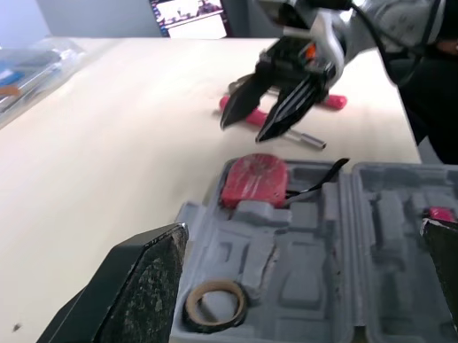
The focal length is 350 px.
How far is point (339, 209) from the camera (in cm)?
29.1
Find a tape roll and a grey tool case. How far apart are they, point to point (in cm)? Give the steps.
Tape roll: pixel (195, 323), depth ≈ 22.0 cm
Grey tool case: pixel (327, 265), depth ≈ 25.4 cm
Offset across the image ≈ 9.3 cm
Depth offset = 25.4 - 22.0 = 3.4 cm
Distance = √(offset across the image² + depth offset²) = √(9.3² + 3.4²) = 9.9 cm
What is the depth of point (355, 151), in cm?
39.1
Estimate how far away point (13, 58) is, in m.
0.58
